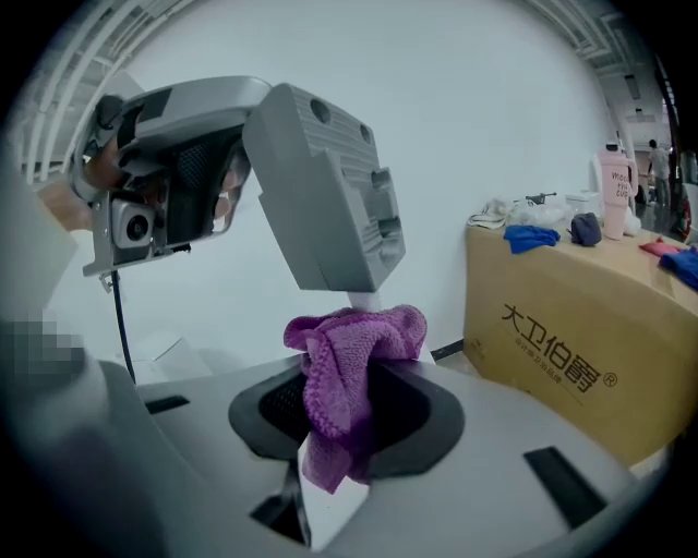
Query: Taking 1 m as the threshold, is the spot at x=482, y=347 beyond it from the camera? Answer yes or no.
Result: no
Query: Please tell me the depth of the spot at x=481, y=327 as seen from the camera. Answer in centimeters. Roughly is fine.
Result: about 53 cm
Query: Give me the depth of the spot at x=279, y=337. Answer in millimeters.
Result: about 611 mm
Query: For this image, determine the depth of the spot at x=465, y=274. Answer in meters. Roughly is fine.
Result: about 0.57 m
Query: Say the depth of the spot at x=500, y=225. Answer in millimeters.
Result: about 426 mm
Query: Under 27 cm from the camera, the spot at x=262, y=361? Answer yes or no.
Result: no
